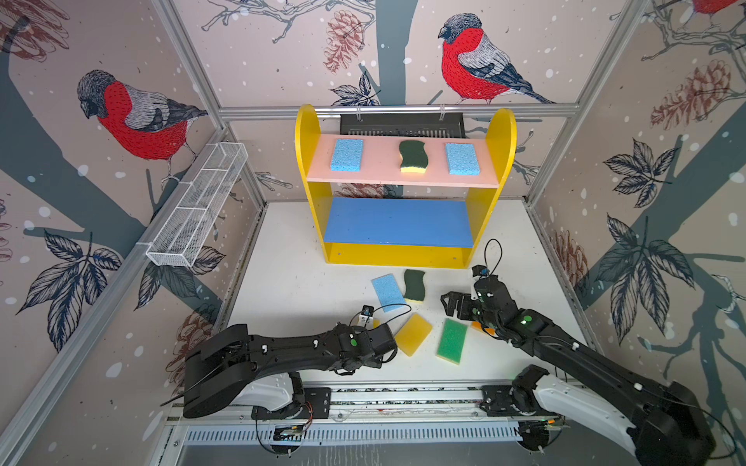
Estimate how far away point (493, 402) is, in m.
0.74
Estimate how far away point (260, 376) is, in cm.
44.2
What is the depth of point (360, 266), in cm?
101.7
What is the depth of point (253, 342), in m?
0.46
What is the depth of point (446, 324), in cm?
87.1
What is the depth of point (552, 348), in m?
0.53
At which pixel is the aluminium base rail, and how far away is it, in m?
(339, 401), 0.762 m
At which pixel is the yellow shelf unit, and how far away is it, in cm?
(413, 231), 95.0 cm
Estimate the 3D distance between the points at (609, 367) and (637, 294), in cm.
39.2
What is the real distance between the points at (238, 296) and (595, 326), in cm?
117.2
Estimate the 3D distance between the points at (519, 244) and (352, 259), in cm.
63.9
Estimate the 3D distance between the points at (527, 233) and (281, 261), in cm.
96.1
